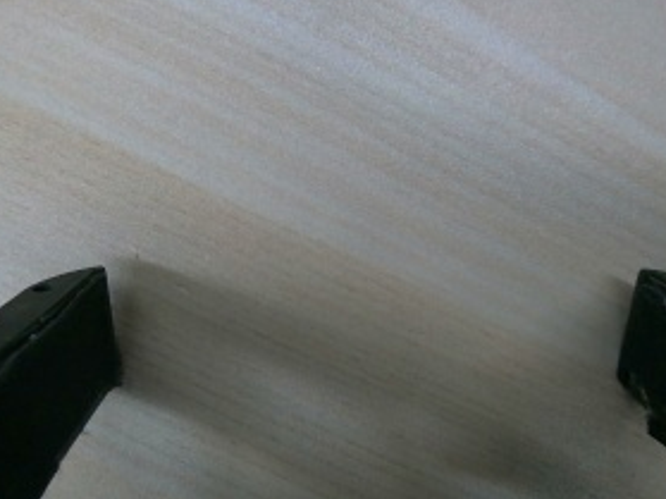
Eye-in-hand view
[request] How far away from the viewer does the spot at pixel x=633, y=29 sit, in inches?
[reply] It's 3.8 inches away.
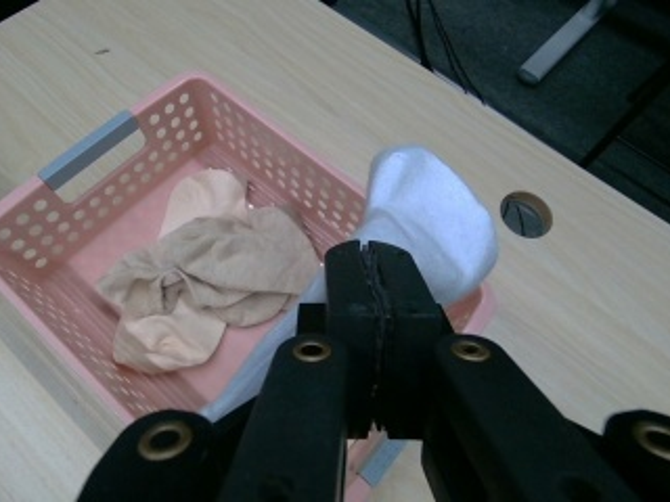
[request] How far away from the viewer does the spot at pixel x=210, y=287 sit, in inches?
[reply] It's 13.7 inches away.
